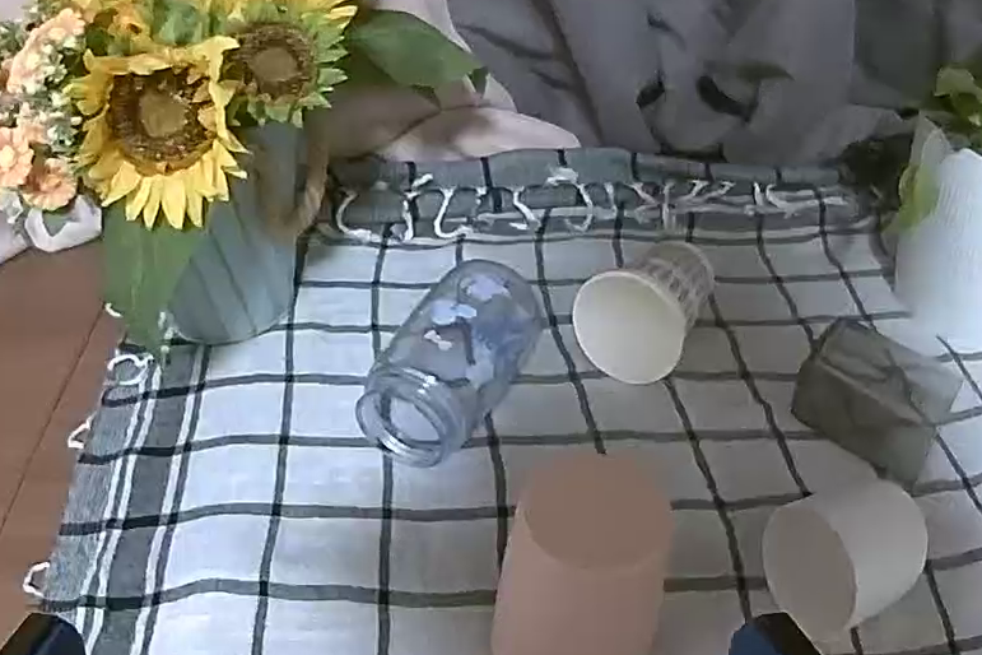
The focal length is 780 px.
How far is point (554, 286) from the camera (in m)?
0.555
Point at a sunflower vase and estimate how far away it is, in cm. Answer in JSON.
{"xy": [213, 171], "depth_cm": 35.6}
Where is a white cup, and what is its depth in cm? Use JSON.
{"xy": [847, 554], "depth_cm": 29.8}
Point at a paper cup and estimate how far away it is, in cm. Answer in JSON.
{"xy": [642, 311], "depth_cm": 45.0}
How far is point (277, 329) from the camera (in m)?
0.540
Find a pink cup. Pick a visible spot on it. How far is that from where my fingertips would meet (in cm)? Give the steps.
Where the fingertips would meet: at (405, 601), depth ≈ 13.1 cm
Pink cup: at (582, 581), depth ≈ 26.5 cm
Ahead = object depth - fingertip depth = 26.5 - 13.1 = 13.4 cm
Right of the fingertips ≈ 6.2 cm
Down from the fingertips ≈ 3.0 cm
Straight-line distance = sqrt(ahead^2 + right^2 + down^2) = sqrt(13.4^2 + 6.2^2 + 3.0^2) = 15.1 cm
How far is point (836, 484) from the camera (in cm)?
40.4
